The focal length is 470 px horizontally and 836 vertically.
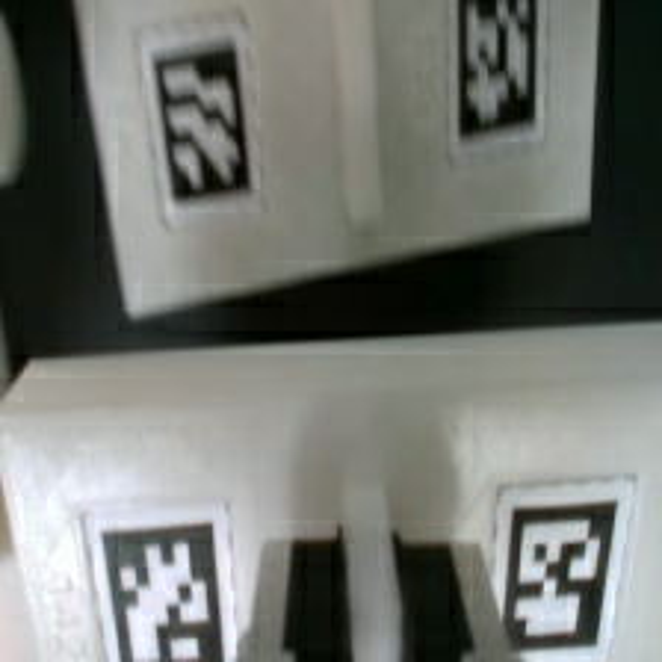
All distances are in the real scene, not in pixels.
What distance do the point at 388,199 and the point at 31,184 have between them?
0.097 metres

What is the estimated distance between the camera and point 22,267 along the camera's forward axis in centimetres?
13.2

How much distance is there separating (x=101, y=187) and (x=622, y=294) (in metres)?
0.153

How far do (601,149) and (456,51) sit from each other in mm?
48

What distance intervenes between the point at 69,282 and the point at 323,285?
0.073 meters

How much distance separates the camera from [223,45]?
114 millimetres

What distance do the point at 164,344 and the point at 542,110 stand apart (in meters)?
0.112

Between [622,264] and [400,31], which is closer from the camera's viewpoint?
[400,31]

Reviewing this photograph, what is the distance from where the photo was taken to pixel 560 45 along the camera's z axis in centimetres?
12.0

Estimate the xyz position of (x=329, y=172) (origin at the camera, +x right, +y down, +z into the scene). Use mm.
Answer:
(-2, -22, 121)

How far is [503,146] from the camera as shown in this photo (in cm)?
12.4

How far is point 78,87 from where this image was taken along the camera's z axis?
12.4 cm

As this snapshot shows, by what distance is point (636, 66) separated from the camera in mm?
128

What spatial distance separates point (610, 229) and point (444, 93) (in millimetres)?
59

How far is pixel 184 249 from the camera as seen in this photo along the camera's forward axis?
0.401ft

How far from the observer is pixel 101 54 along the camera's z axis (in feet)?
0.366

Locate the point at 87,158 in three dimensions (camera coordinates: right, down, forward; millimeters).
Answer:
(-68, -26, 128)

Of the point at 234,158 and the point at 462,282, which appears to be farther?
the point at 462,282

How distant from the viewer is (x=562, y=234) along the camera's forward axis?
139 millimetres

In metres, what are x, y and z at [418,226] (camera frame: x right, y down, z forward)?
(0.022, -0.015, 0.126)
